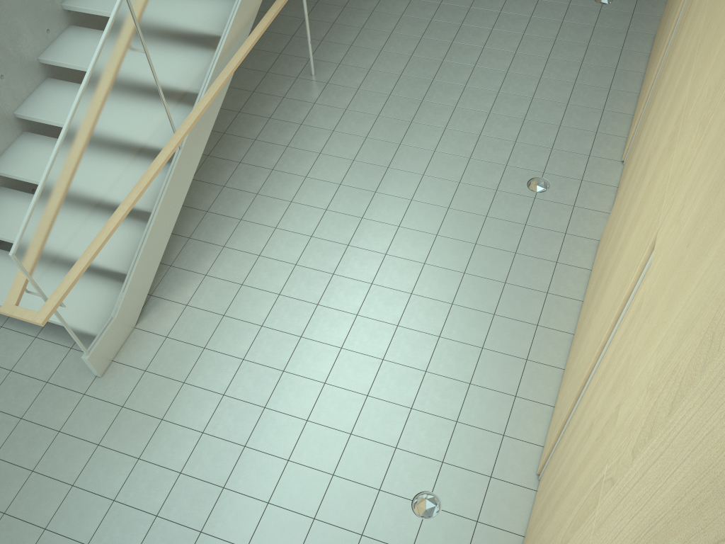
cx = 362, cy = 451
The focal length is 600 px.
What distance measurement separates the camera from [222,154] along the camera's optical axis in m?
5.44

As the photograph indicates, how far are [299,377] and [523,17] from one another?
15.9 ft

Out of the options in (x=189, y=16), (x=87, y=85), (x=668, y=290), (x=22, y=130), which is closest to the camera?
(x=668, y=290)

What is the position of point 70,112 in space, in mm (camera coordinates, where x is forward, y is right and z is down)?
(3479, -1689, -1961)

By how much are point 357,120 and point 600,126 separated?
7.18ft

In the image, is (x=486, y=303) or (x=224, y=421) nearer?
(x=224, y=421)

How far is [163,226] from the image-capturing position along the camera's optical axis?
15.0 feet

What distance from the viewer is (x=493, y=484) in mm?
3849

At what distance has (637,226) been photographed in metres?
2.63

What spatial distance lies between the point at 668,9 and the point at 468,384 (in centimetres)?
401

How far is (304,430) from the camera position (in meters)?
4.10

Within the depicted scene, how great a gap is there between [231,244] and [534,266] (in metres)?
2.43

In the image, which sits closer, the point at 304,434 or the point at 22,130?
the point at 304,434

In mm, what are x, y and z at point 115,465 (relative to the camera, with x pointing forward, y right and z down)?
(4054, -1663, 87)

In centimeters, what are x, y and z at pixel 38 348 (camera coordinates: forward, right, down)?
(454, -244, -78)

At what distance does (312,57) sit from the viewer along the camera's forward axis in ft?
18.9

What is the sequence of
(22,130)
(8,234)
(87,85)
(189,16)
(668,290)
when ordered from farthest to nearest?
(22,130), (8,234), (189,16), (87,85), (668,290)

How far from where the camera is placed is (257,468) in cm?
399

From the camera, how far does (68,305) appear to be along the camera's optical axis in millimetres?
3901

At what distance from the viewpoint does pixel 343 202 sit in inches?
200

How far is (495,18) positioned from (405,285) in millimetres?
3707

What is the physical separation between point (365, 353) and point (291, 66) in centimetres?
362

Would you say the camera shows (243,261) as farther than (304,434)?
Yes
